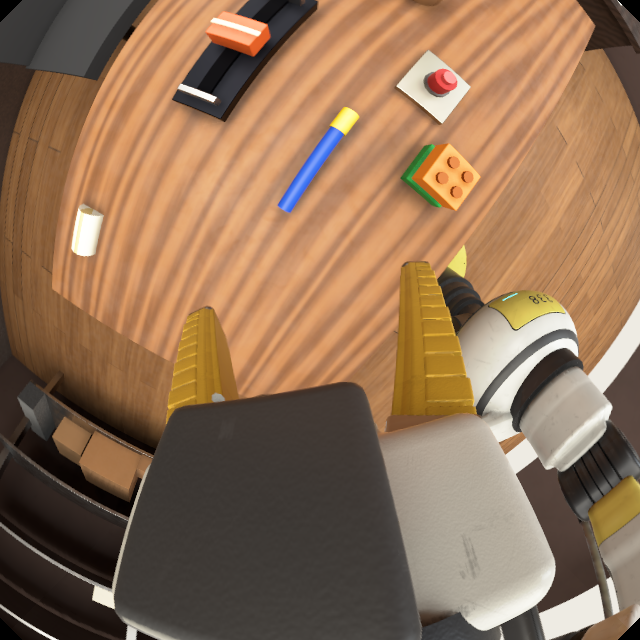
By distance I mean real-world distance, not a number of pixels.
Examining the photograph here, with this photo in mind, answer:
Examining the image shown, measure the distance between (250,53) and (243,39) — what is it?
0.094ft

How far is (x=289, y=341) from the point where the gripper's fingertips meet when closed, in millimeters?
315

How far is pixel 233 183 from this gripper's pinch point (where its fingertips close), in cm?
27.4

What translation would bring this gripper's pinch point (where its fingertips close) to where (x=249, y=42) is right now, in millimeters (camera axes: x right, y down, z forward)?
(-76, -316, 9)

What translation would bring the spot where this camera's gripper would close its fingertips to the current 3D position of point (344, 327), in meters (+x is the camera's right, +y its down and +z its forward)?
(0.051, 0.025, 0.299)

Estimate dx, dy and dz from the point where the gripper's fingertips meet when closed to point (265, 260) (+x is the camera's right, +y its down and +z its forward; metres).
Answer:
(-0.077, -0.081, 0.228)

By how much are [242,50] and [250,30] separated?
0.121 ft

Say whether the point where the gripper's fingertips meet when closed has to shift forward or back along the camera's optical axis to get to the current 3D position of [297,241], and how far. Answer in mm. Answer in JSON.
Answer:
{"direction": "forward", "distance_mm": 216}

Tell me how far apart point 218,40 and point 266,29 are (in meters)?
0.065

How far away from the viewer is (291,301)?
0.435m

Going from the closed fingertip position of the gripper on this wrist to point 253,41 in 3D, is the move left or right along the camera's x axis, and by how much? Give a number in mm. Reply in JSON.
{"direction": "left", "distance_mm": 71}

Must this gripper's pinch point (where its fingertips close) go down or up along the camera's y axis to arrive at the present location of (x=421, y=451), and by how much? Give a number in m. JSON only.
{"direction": "down", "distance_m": 0.036}

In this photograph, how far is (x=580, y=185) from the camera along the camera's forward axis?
36.80 inches

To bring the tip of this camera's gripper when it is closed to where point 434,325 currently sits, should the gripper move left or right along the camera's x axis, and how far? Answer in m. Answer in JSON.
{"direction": "right", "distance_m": 0.050}

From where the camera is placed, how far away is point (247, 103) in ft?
0.892

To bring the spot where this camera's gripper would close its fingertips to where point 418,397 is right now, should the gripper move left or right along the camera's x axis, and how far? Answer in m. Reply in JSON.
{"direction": "right", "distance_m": 0.035}

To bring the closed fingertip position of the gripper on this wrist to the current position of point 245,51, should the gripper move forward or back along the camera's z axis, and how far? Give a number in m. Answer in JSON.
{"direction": "forward", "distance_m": 0.030}

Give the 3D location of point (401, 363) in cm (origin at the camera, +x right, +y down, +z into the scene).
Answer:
(2.7, 1.4, 8.4)

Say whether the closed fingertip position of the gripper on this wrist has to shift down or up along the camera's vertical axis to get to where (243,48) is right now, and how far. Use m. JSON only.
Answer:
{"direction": "up", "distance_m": 0.325}

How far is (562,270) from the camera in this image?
1.244 m
